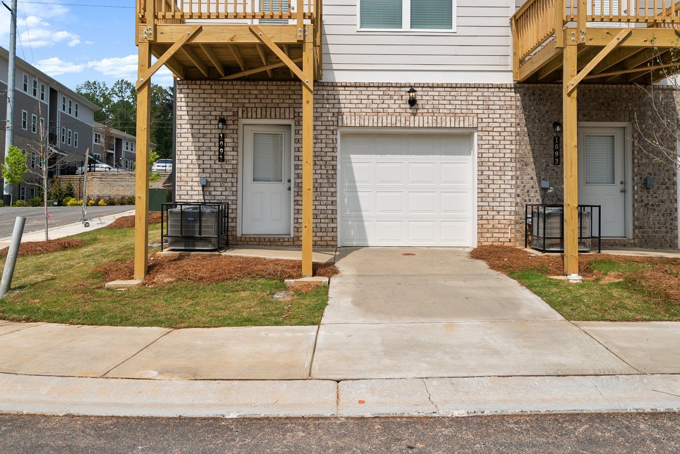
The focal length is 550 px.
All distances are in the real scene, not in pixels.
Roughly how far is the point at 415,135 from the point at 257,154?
9.77 ft

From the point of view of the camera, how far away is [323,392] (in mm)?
3949

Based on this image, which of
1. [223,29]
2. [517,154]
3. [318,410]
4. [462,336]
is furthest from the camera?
[517,154]

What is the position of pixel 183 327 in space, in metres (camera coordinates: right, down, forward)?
(-1.58, 1.00, 5.59)

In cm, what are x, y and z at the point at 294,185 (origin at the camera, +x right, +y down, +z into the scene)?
(-84, -77, 1005)

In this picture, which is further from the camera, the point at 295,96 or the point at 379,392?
the point at 295,96

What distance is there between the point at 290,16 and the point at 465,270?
175 inches

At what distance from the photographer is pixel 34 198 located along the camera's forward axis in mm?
35243

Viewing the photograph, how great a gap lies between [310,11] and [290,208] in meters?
3.71

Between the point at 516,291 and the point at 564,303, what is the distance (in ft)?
2.32

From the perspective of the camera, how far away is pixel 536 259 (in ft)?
28.0

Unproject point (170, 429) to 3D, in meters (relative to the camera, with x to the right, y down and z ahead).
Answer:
(-1.05, 1.25, 3.47)

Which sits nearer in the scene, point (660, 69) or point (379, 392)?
point (379, 392)

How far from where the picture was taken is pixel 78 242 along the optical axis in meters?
11.4

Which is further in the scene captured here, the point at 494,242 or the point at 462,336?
the point at 494,242

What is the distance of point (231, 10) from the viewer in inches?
377

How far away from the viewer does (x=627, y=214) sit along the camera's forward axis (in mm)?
10193

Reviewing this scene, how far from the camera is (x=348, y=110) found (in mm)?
9863

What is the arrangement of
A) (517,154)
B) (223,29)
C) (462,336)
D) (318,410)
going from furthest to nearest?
(517,154) > (223,29) > (462,336) > (318,410)

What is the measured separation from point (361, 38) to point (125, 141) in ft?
199

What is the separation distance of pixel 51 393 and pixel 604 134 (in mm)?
9794

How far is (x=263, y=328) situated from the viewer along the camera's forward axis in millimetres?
5480

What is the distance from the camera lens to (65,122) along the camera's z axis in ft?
149
